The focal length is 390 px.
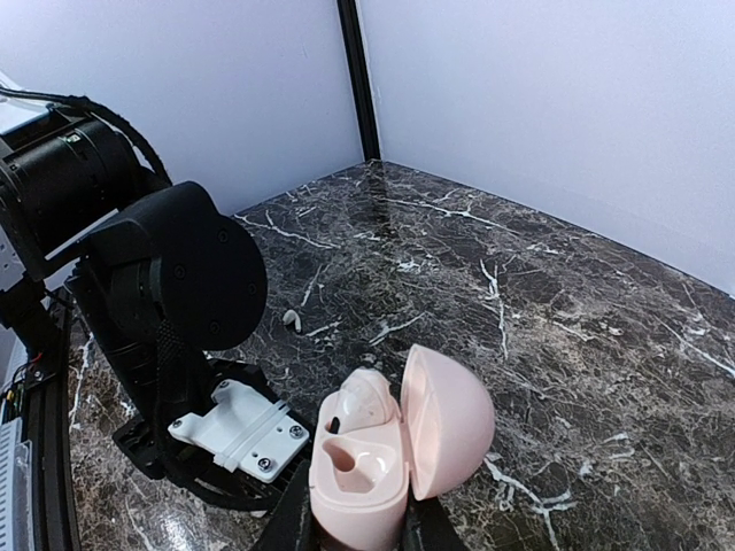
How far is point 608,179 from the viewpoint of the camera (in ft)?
1.538

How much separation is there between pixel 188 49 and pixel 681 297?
0.867m

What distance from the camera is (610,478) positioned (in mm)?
226

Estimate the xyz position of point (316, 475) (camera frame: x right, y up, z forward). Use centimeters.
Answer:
(-0.8, -4.0, 7.2)

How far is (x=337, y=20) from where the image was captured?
2.451 feet

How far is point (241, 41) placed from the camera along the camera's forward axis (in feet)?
2.160

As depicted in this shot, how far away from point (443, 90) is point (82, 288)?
2.187 feet

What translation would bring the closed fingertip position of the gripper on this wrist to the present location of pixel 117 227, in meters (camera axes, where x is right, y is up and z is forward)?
(-0.093, 0.071, 0.039)

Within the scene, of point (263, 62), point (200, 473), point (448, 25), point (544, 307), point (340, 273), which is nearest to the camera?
point (200, 473)

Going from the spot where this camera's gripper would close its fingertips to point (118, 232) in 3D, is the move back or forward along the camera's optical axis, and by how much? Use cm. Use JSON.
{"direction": "forward", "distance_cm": 4.0}

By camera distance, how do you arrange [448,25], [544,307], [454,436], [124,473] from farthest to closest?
1. [448,25]
2. [544,307]
3. [124,473]
4. [454,436]

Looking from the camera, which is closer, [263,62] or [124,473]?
[124,473]

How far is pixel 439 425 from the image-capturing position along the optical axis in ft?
0.227

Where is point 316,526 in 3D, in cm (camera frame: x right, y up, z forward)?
(-0.8, -4.9, 6.6)

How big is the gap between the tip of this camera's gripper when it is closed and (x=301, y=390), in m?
0.274

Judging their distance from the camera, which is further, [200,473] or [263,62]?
[263,62]

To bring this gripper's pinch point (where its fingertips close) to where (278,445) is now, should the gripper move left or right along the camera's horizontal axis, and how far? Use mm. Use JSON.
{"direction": "left", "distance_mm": 39}

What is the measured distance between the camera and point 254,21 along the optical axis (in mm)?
652

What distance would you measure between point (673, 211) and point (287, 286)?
20.78 inches

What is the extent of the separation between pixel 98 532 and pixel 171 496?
0.083 meters

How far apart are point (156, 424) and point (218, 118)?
2.168ft

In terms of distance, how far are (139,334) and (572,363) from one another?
346 mm

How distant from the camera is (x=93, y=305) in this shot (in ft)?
0.585

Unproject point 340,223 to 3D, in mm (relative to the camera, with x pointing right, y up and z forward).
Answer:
(-26, 85, 628)

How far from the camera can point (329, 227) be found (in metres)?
0.625

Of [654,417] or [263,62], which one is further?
[263,62]

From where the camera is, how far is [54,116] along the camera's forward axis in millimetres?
163
